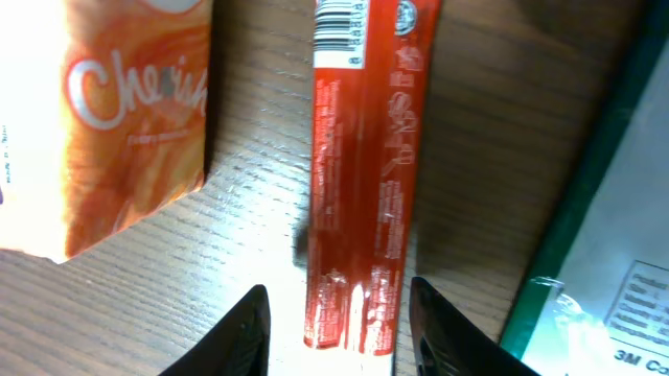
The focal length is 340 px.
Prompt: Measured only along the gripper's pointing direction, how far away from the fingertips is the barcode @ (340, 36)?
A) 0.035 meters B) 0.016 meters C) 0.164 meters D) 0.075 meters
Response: B

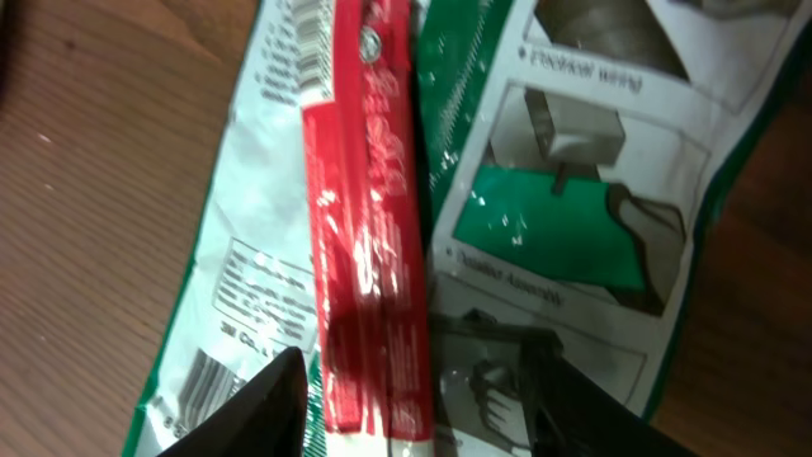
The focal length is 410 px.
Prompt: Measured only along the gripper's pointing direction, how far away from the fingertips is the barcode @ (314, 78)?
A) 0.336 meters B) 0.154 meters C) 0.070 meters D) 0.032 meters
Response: D

